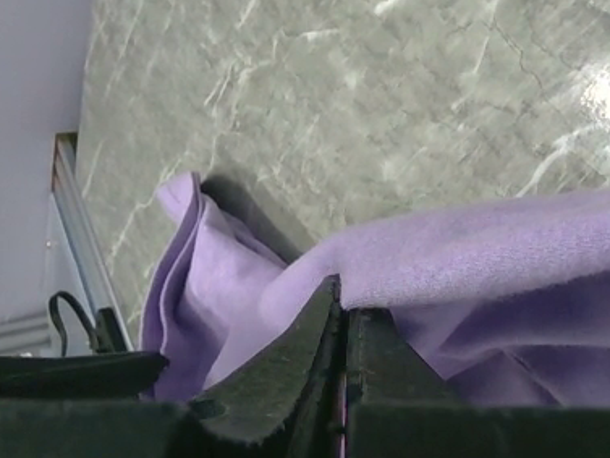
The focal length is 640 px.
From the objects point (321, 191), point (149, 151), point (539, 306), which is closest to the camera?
point (539, 306)

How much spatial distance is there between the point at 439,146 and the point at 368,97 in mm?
39

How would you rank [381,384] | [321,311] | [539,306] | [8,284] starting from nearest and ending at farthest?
[381,384], [321,311], [539,306], [8,284]

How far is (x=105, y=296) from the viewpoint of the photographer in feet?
1.866

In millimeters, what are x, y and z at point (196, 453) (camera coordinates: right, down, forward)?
(-6, 13, 39)

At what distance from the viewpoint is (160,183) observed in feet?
1.355

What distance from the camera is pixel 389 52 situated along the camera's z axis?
20.4 centimetres

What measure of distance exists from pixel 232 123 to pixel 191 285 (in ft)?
0.276

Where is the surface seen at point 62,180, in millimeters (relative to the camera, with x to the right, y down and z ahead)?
(-238, -49, 655)

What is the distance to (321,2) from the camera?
0.235 meters

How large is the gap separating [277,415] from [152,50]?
35.8cm

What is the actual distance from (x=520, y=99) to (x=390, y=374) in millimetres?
102

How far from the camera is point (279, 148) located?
0.276 metres

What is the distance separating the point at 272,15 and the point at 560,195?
0.160 m

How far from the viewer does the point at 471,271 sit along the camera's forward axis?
13.0 centimetres

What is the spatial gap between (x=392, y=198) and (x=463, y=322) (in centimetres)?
6.5

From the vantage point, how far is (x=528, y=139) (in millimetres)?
161

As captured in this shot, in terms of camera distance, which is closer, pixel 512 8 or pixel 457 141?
pixel 512 8

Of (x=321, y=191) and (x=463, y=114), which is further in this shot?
(x=321, y=191)

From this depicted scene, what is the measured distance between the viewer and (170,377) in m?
0.277

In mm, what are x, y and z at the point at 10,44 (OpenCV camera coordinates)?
(-245, -154, 552)

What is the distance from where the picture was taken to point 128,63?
1.440ft

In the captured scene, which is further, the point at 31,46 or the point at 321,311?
the point at 31,46
